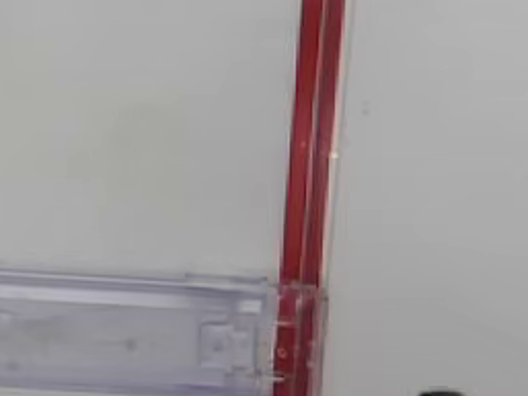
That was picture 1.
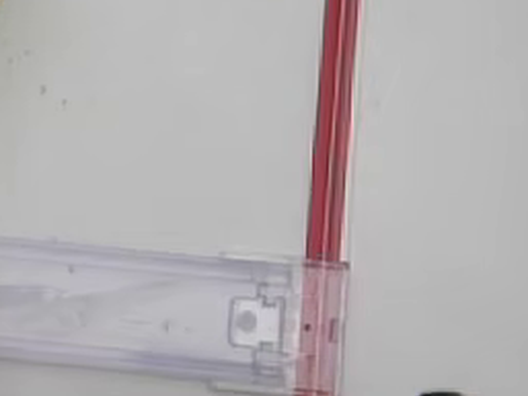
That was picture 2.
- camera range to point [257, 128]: 29.6cm
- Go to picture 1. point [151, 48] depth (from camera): 23.8cm
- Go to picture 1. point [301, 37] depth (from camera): 23.7cm
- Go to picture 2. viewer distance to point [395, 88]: 30.0cm
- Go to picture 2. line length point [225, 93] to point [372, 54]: 4.6cm
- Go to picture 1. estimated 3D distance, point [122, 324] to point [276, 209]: 5.1cm
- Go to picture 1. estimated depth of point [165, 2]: 23.4cm
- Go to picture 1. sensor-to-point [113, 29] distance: 23.6cm
